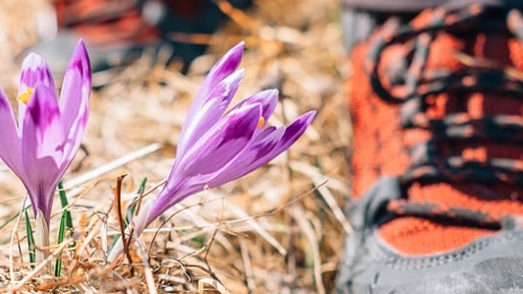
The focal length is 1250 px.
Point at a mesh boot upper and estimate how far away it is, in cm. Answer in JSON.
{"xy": [496, 131], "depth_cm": 43.0}
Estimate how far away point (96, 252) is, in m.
0.365
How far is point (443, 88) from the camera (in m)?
0.441
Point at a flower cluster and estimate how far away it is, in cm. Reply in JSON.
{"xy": [67, 114], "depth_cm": 34.4}
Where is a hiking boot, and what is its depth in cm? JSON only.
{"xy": [516, 221], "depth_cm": 40.0}
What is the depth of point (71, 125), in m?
0.345
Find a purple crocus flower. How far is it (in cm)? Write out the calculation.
Location: (34, 122)
Edge pixels: (27, 58), (47, 238)
Span in the image = √((47 - 27)² + (238 - 58)²) = 181 px
Real span ≈ 4.9 cm
Distance = focal length × real span / span in the image = 1250 × 4.9 / 181 = 33.8 cm
